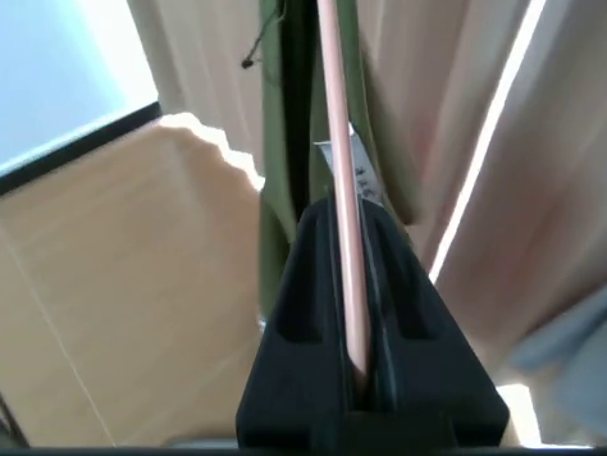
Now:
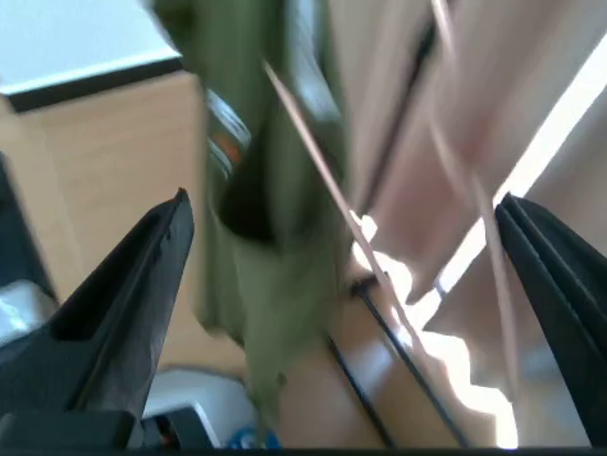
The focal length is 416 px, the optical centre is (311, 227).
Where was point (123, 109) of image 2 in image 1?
[78, 182]
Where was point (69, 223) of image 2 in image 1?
[46, 311]
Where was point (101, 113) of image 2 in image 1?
[57, 191]
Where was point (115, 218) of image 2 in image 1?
[92, 295]
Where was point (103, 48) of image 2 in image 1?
[44, 127]
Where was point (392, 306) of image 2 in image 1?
hidden
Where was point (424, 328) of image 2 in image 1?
hidden
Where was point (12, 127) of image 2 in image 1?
out of view
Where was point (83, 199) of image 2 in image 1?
[56, 283]
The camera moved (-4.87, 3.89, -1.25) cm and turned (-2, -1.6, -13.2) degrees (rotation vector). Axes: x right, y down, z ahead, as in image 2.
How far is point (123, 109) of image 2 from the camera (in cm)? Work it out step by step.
In image 1: (78, 182)
Lens distortion: small
Without the rotation = (78, 182) rotated by (2, 1.6, 13.2) degrees = (109, 118)
Disparity in x = 109 - 123 = -14 px
Pixels from centre = 109 - 311 = -202 px
Depth = (focal length * move right - pixels from centre * move ahead) / disparity = (416 * (-4.87) - (-202) * (-1.25)) / (-14) = (-2025.92 - 252.5) / (-14) = -2278.42 / (-14) = 162.7 cm
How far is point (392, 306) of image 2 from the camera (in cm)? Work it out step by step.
In image 1: hidden, so can't triangulate
Depth ≈ 114.8 cm
